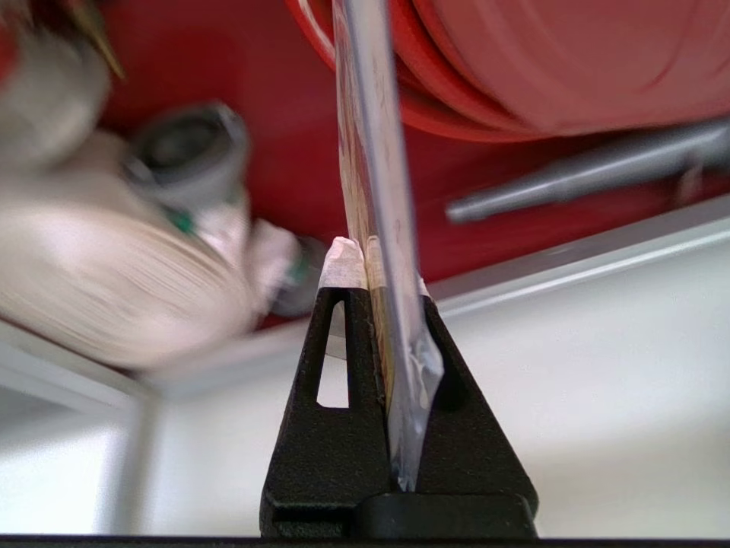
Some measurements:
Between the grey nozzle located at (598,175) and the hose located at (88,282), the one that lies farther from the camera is the grey nozzle.
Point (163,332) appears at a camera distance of 51.0 cm.
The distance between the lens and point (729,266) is 45.1 cm.
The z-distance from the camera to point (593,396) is 44.4 cm.
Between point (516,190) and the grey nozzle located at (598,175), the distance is 7.5 cm.
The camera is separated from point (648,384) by 43.3 cm.
